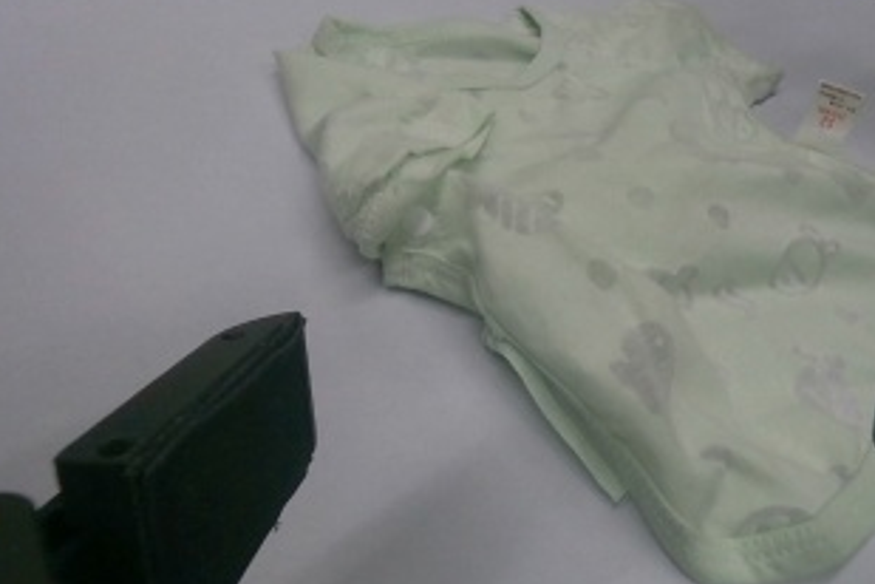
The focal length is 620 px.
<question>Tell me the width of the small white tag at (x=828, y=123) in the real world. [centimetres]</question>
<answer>2 centimetres</answer>
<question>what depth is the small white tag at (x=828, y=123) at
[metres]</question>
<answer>0.26 metres</answer>
